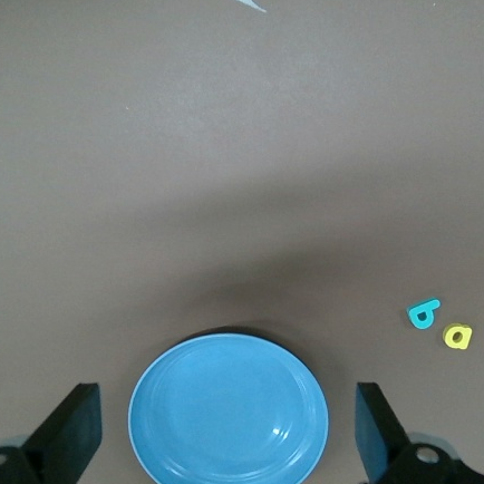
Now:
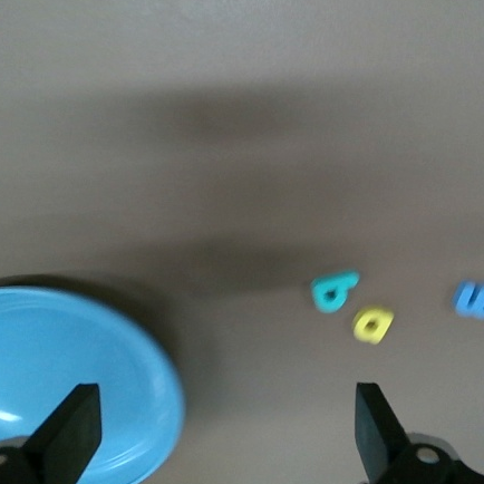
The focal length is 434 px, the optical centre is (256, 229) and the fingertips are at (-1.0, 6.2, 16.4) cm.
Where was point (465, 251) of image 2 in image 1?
out of view
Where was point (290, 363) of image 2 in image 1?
[401, 372]
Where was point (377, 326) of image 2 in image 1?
[462, 336]
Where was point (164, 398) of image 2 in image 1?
[315, 406]
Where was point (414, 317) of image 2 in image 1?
out of view
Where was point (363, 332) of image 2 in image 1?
[452, 342]
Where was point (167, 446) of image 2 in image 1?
[322, 445]
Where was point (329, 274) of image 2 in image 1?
[418, 301]
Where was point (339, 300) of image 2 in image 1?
[429, 320]
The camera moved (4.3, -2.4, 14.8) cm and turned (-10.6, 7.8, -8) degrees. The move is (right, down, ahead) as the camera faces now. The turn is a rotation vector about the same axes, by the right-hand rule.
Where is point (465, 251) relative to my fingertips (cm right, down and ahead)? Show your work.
In image 1: out of view, so can't triangulate
Depth by eye ≈ 30.8 cm
Right of the camera ≈ 15.0 cm
Down from the camera ≈ 1.6 cm
From the fingertips = (right, down, depth) - fingertips = (15.0, 1.6, 30.8) - (-1.0, 6.2, 16.4) = (16.0, -4.6, 14.4) cm
Between the fingers? no
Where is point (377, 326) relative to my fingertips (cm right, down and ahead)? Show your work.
In image 1: (462, 336)
Lens distortion: small
With the camera's turn undone = (462, 336) rotated by (10.6, -7.8, 8) degrees = (379, 272)
Disparity in y = 272 - 326 = -54 px
Pixels from centre = 272 - 229 = 43 px
Depth = (focal length · move down - pixels from centre · move ahead) / disparity = (434 · (-2.4) - 43 · 14.8) / (-54) = (-1041.6 - 636.4) / (-54) = -1678 / (-54) = 31.1 cm
Right of the camera = (x - centre x) · depth / focal length = (377 - 256) · 31.1 / 434 = 8.7 cm
Down from the camera = (y - centre y) · depth / focal length = (326 - 229) · 31.1 / 434 = 7.0 cm
From the fingertips = (right, down, depth) - fingertips = (8.7, 7.0, 31.1) - (-1.0, 6.2, 16.4) = (9.7, 0.8, 14.7) cm
Between the fingers? no
